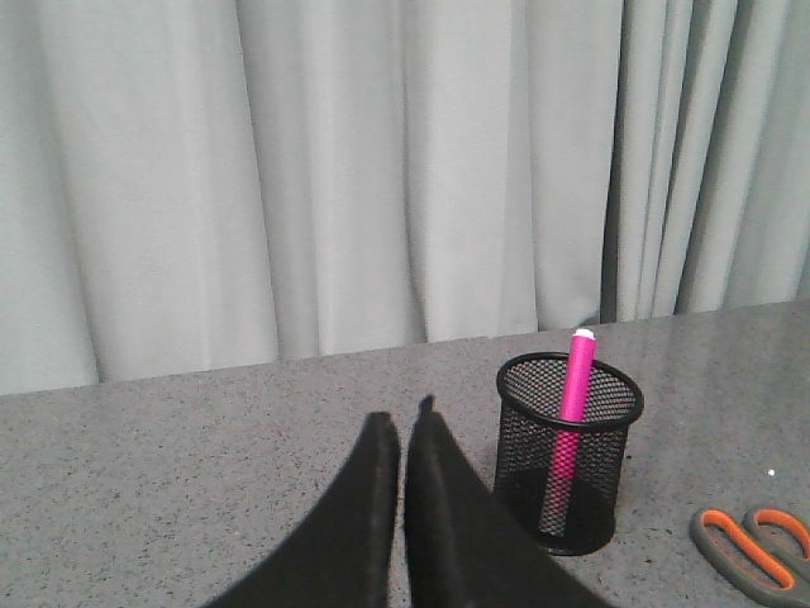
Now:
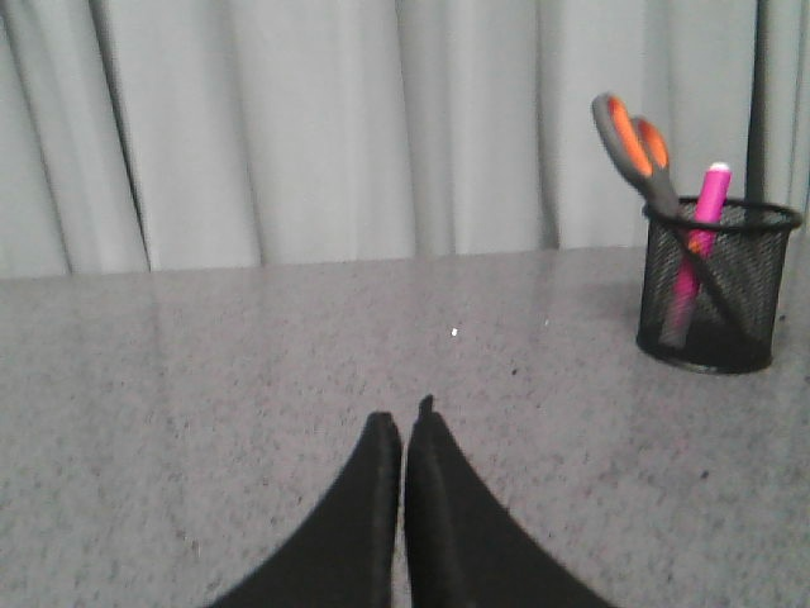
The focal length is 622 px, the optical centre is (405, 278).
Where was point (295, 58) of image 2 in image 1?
[131, 156]
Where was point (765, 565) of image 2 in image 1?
out of view
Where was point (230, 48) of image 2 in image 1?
[51, 147]
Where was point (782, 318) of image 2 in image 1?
[629, 457]
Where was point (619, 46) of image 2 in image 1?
[481, 150]
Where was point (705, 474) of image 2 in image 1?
out of view
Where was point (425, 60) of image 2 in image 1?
[282, 157]
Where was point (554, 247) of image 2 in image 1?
[423, 337]
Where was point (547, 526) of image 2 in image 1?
out of view
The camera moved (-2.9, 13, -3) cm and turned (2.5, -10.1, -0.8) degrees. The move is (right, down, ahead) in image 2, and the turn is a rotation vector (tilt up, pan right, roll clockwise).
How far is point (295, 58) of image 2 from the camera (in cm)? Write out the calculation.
In image 1: (131, 156)
Lens distortion: small
Without the rotation = (131, 156) rotated by (-2.5, 10.1, 0.8) degrees = (257, 187)
Disparity in y = 187 - 58 = 129 px
Pixels from centre = 187 - 278 = -91 px
Depth = (focal length · move down - pixels from centre · move ahead) / disparity = (622 · 13 - (-91) · (-3)) / 129 = (8086 - 273) / 129 = 7813 / 129 = 60.6 cm
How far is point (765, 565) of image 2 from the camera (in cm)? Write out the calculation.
In image 1: out of view, so can't triangulate
Depth ≈ 23.4 cm
